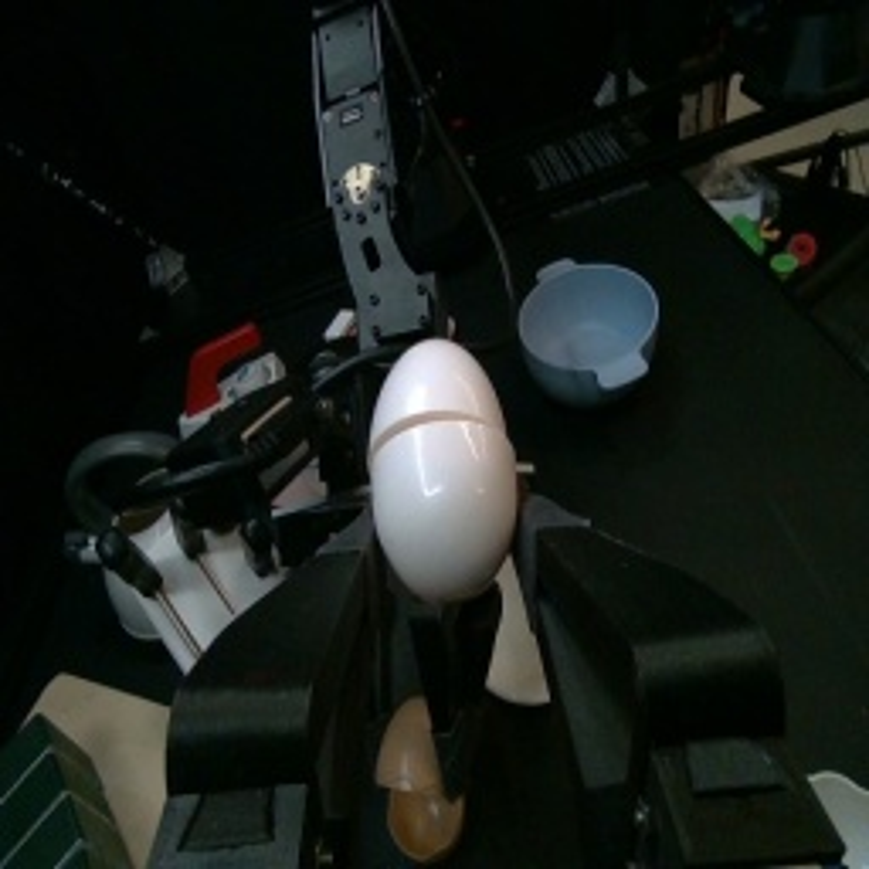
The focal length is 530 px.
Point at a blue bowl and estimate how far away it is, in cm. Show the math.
Location: (585, 324)
Edge pixels: (571, 405), (599, 262)
Size in the image = √((599 − 571)² + (405 − 262)²) = 146 px
Actual size ≈ 13.7 cm
Depth = focal length × actual size ÷ size in the image = 530 × 13.7 ÷ 146 = 49.7 cm
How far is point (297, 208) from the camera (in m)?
0.760
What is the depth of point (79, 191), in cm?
61.6
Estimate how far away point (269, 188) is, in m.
0.739
